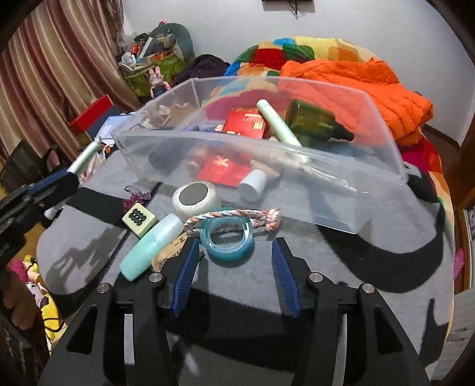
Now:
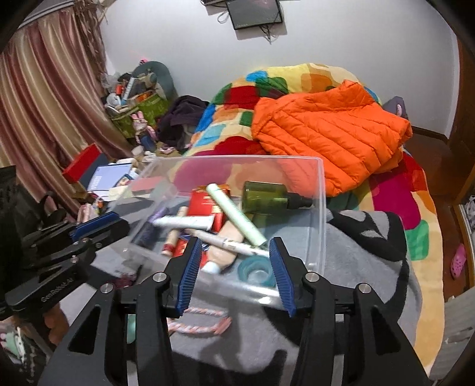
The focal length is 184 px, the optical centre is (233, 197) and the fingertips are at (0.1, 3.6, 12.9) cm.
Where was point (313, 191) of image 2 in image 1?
[355, 126]
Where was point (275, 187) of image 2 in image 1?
[323, 110]
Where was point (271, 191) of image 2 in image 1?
[319, 113]
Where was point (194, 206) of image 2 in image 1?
[230, 123]
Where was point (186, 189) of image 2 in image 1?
[216, 117]
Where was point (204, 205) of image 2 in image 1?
[243, 122]
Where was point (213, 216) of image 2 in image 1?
[254, 132]
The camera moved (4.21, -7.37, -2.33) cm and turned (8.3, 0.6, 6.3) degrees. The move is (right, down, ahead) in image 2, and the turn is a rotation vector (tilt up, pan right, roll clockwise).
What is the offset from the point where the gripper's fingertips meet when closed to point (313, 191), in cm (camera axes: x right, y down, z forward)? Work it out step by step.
In image 1: (355, 126)
Lens distortion: too large to triangulate
Depth ≈ 22.5 cm
Right of the camera ≈ 10.4 cm
Down from the camera ≈ -0.8 cm
Offset = (right, down, depth) − fingertips = (10.4, -0.8, 22.5) − (0.1, 3.6, 12.9) = (10.3, -4.4, 9.6) cm
Between the fingers? no
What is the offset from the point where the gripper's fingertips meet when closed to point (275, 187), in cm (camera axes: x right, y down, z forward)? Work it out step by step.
In image 1: (323, 110)
Lens distortion: too large to triangulate
Depth ≈ 21.6 cm
Right of the camera ≈ 5.1 cm
Down from the camera ≈ -1.2 cm
Offset = (right, down, depth) − fingertips = (5.1, -1.2, 21.6) − (0.1, 3.6, 12.9) = (5.0, -4.8, 8.7) cm
Between the fingers? no
